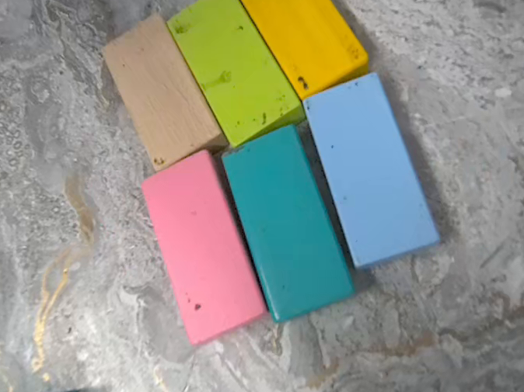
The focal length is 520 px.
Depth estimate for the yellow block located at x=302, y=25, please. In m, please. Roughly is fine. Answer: 0.16 m
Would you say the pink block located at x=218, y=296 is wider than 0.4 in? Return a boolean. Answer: True
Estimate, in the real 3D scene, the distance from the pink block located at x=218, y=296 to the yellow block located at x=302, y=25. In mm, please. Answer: 79 mm
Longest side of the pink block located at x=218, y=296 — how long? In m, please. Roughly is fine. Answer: 0.05 m
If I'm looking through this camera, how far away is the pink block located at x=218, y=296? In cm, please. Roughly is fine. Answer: 15 cm
